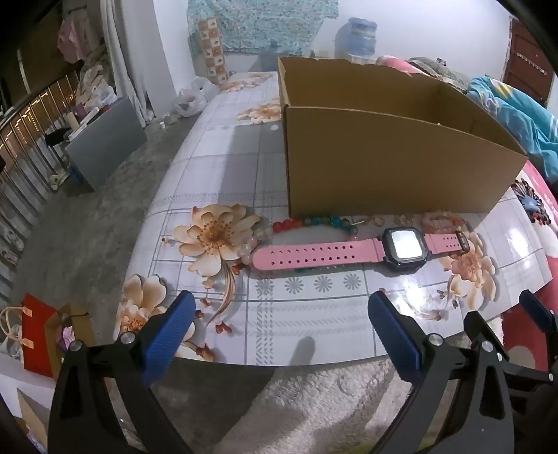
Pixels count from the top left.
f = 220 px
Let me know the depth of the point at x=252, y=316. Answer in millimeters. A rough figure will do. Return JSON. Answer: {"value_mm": 161}
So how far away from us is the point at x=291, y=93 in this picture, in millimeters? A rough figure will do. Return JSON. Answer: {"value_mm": 278}
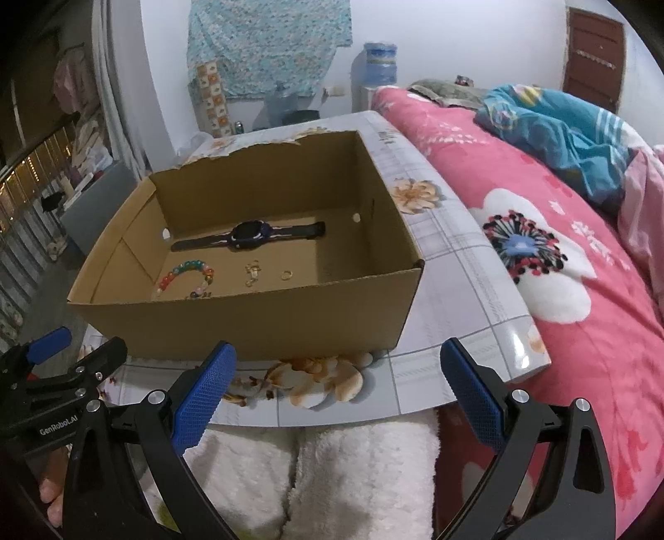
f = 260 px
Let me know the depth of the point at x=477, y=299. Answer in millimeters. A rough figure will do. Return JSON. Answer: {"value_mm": 222}
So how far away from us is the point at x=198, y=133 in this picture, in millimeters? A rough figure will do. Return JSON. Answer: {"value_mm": 1507}
